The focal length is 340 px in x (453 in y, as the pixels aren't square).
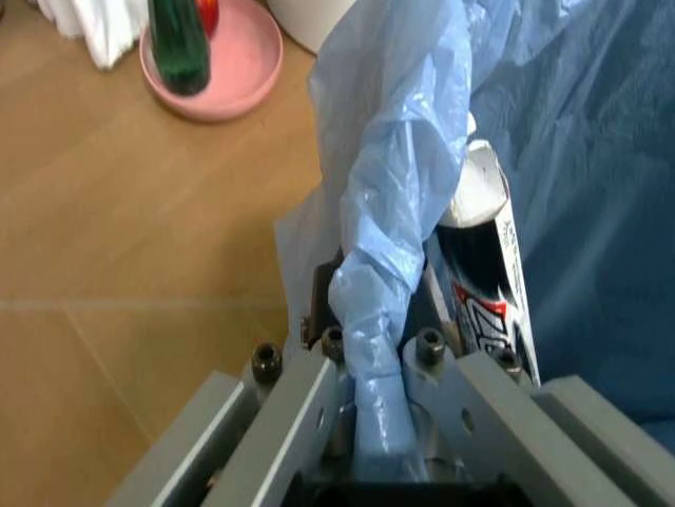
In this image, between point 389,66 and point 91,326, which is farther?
point 91,326

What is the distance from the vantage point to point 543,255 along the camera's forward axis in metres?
0.219

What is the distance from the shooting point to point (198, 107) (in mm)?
477

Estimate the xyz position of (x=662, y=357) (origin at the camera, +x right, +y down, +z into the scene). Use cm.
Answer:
(19.1, 4.4, 19.6)

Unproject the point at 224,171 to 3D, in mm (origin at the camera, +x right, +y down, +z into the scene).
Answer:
(-156, -88, 474)

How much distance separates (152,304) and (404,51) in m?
0.382

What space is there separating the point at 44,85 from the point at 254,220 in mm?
343

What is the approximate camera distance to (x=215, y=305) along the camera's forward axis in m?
0.406

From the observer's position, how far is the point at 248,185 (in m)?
0.472

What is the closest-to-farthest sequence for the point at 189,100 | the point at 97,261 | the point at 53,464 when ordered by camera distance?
the point at 53,464 → the point at 97,261 → the point at 189,100

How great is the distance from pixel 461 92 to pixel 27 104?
0.600 m

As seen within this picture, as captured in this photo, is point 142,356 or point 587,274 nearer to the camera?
point 587,274

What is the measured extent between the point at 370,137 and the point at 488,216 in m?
0.069

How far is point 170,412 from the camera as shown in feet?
1.171

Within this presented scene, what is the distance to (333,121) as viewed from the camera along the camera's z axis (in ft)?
0.511

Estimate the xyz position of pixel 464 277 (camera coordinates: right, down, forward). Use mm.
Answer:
(61, 8, 161)

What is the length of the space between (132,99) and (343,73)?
47.6 cm

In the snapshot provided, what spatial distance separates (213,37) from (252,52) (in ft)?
0.223

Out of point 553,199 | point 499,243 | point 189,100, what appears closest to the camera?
point 499,243

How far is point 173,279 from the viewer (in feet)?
1.341

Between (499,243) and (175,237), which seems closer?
(499,243)

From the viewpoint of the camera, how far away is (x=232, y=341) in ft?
1.290

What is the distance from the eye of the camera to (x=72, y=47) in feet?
1.682
